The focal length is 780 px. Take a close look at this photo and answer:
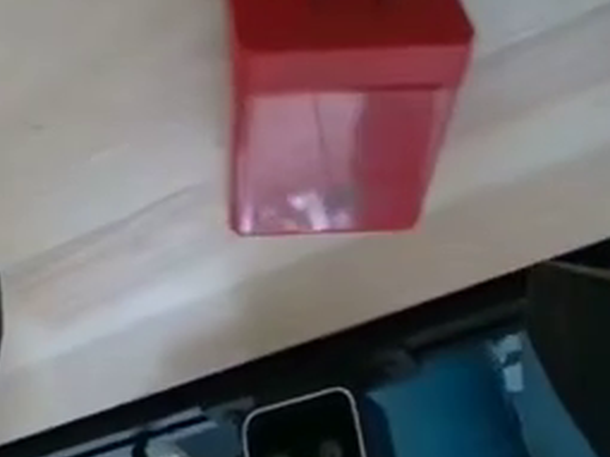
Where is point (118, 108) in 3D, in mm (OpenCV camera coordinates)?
(-45, -29, 181)

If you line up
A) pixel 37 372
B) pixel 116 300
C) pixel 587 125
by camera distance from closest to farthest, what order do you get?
pixel 587 125 → pixel 116 300 → pixel 37 372

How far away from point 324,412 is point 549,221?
9.6 centimetres

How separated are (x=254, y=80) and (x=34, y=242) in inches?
4.04

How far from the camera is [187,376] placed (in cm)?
28.3

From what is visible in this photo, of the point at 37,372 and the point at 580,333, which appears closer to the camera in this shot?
the point at 580,333

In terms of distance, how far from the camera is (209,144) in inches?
7.65

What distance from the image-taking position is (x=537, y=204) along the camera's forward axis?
0.762ft

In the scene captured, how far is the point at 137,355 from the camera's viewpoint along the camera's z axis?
26.8cm

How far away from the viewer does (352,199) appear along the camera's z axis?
0.175 meters

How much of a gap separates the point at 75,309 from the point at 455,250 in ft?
0.392

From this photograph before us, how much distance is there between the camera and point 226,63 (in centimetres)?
17.5

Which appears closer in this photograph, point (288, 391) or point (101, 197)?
point (101, 197)

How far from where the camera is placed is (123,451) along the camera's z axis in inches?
12.22

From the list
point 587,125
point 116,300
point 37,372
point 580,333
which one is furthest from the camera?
point 37,372

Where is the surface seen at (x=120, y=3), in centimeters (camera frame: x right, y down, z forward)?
(-3.9, -4.7, 15.8)

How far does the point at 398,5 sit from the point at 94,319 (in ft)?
0.488

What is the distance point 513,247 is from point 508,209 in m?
0.020

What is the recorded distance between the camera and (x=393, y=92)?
0.151 meters

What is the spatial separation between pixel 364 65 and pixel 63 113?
7.7 centimetres

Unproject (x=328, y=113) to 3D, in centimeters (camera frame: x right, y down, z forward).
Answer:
(0.4, -2.3, 15.3)

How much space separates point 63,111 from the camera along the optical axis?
0.179m

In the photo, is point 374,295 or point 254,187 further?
point 374,295
